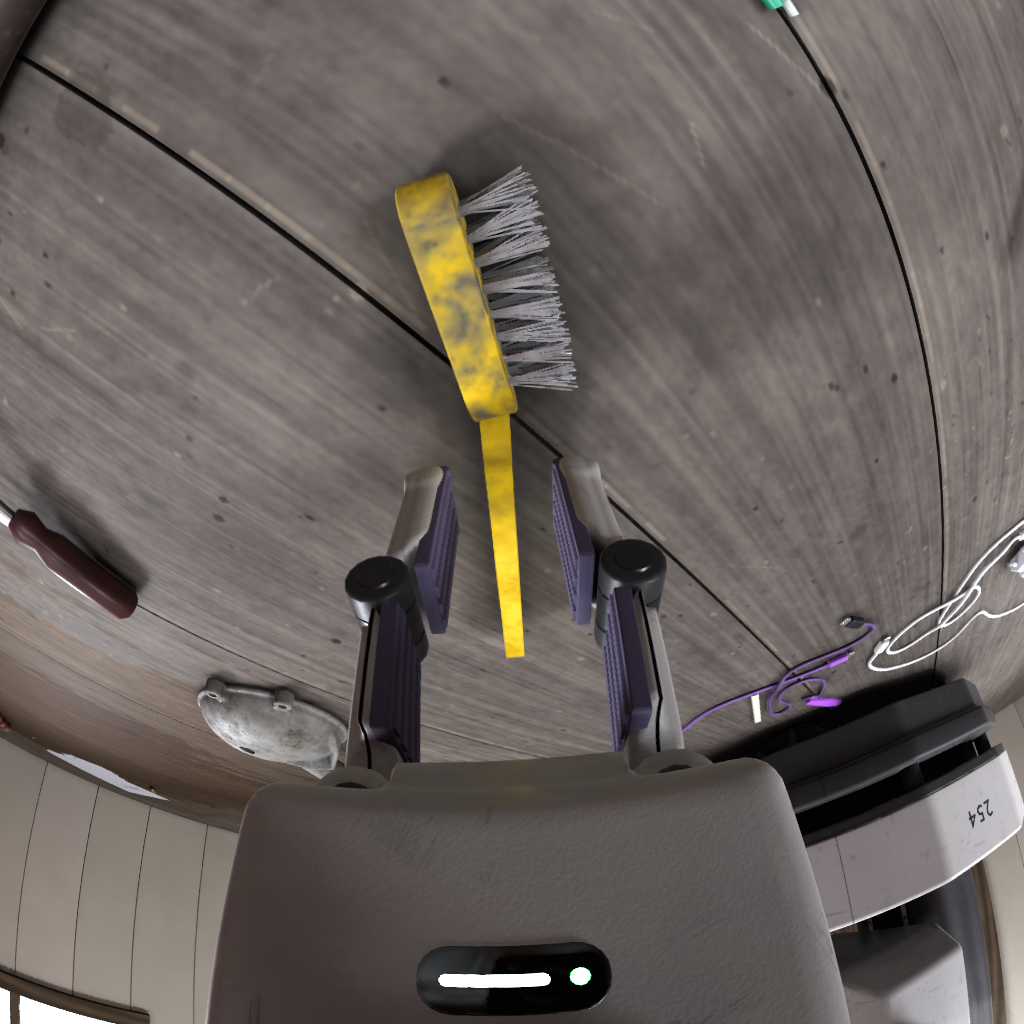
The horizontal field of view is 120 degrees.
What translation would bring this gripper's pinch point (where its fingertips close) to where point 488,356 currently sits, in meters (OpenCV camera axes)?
(-0.004, -0.045, -0.012)

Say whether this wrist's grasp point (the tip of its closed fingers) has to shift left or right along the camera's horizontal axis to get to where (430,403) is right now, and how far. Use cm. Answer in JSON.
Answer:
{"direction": "left", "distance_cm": 2.5}

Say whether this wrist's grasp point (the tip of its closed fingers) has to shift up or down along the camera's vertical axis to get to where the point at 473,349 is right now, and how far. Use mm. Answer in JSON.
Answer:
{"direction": "up", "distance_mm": 46}

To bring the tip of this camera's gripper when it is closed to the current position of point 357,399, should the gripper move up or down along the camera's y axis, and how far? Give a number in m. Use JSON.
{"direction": "up", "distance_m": 0.041}

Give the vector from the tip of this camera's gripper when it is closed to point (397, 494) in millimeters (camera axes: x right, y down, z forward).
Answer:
(-43, -10, 51)

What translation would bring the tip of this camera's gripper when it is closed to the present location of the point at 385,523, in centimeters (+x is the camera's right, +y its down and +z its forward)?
(-5.1, 0.1, 6.3)

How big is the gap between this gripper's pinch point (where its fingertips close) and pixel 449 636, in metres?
0.149

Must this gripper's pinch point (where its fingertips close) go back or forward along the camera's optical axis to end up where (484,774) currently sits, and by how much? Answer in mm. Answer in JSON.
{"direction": "back", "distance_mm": 79}

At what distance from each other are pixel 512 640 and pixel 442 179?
18.9cm

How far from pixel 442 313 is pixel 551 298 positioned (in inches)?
1.11

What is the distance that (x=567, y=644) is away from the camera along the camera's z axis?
279 millimetres

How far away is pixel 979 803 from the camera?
279 millimetres

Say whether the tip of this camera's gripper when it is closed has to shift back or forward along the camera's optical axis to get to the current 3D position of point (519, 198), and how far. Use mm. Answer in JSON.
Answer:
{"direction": "back", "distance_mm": 39}

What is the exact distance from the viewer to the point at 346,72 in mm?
83

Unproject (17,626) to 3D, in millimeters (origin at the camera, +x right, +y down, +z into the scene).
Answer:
(-447, 104, 269)

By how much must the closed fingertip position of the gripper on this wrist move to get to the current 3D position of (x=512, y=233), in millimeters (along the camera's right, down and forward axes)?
(2, -71, -32)

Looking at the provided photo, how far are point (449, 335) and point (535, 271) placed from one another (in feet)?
0.091

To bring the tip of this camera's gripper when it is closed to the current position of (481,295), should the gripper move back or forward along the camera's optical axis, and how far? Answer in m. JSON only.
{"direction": "back", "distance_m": 0.024}

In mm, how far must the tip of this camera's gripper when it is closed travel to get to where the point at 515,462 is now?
49

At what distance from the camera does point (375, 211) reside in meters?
0.113
